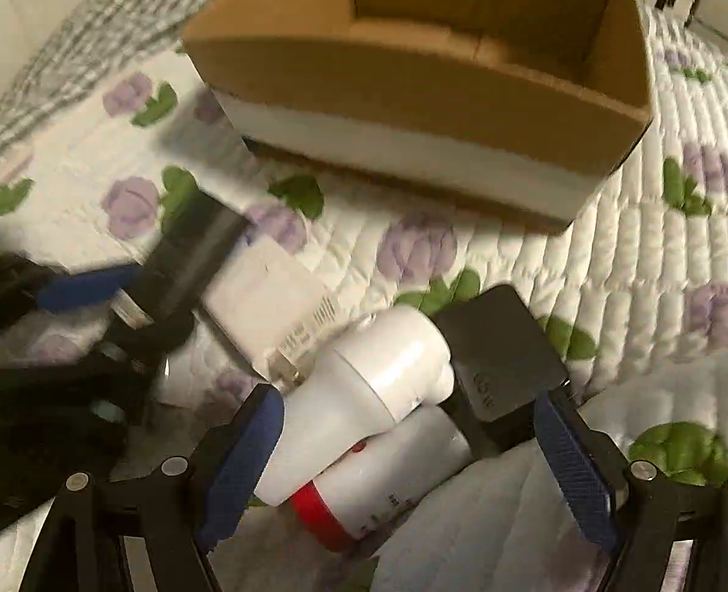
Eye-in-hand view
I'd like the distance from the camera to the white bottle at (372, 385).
13.8 cm
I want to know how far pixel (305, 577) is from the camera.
13.2 cm
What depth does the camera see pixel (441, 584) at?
9.0 cm
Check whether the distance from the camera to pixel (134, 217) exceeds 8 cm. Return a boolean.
true
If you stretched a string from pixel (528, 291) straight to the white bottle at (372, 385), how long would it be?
10.7 cm
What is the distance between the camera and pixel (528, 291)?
19.1 cm
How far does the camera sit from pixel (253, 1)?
17.0 cm
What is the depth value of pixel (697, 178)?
16.0 cm
